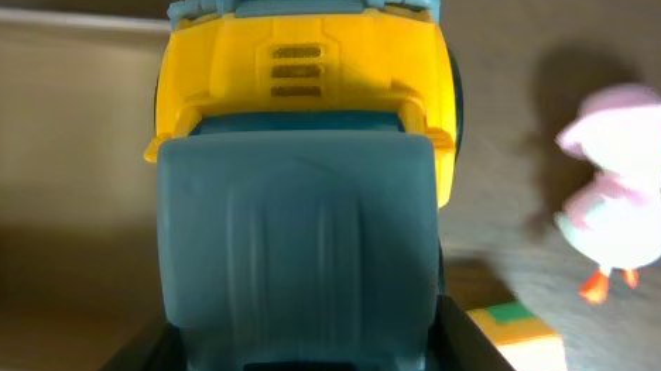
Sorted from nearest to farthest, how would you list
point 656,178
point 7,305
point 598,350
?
point 656,178 → point 7,305 → point 598,350

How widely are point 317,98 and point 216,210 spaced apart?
28 mm

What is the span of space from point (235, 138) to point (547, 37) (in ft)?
0.967

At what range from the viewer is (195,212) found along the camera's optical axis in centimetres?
7.2

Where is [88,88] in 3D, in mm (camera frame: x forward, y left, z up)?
(297, 166, 67)

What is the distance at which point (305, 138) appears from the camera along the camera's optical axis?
7.2cm

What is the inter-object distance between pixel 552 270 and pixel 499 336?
0.069 m

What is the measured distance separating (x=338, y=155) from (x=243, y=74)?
2.6cm

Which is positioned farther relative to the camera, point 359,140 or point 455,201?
point 455,201

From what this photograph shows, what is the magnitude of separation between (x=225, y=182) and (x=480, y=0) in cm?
28.4

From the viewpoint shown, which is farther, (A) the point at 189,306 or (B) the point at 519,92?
(B) the point at 519,92

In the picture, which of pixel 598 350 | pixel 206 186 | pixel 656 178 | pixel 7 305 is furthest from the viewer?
pixel 598 350

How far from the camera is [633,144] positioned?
0.878ft

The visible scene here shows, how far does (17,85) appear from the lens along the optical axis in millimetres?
295

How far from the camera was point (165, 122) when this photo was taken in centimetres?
8.4

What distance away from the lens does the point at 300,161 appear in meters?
0.071

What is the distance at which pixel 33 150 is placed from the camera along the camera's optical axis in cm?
30.2

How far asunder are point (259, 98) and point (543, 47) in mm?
280

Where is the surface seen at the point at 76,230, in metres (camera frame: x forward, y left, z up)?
(0.309, 0.179, -0.032)

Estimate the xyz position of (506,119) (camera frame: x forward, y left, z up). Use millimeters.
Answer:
(312, -115, 44)

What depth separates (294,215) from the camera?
0.236ft

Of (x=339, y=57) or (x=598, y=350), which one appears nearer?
(x=339, y=57)

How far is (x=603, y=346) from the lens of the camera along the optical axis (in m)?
0.334
